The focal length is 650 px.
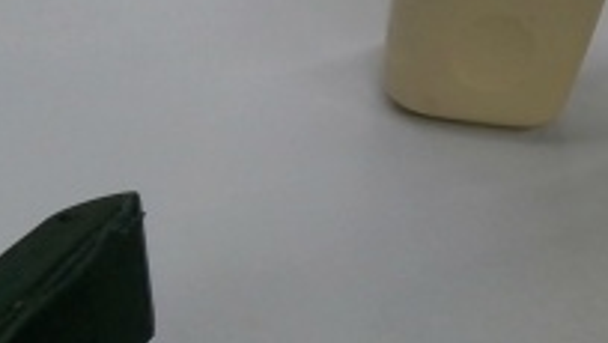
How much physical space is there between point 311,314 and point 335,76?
138 millimetres

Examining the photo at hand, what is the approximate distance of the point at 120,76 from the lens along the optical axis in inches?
11.86

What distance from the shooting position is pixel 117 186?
24.8cm

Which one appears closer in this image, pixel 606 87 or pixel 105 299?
pixel 105 299

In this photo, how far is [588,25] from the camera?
24.5cm

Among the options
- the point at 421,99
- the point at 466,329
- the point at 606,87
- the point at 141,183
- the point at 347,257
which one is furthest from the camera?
the point at 606,87

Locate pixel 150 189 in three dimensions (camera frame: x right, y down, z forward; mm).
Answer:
(-56, 7, 247)

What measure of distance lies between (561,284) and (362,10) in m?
0.200

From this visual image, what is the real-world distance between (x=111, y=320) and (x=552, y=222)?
0.651 feet

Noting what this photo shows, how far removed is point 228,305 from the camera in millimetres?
209

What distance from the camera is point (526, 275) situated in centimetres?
22.1

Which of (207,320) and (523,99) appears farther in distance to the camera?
(523,99)

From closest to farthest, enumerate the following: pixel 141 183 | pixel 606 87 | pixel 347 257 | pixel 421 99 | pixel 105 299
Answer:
pixel 105 299 → pixel 347 257 → pixel 141 183 → pixel 421 99 → pixel 606 87

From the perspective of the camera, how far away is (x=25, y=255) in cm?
7.8

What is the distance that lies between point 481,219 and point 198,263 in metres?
0.105

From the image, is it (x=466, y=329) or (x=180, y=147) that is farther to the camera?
(x=180, y=147)

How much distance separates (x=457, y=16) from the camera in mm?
247

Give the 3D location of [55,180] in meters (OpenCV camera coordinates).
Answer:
(-0.091, 0.003, 0.249)

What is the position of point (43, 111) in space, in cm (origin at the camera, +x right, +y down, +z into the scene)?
(-10.7, -2.5, 28.0)

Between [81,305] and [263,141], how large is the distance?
0.643 ft

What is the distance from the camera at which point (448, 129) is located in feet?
0.924

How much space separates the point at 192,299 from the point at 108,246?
0.431ft

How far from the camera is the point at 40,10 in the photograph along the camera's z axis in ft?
1.122
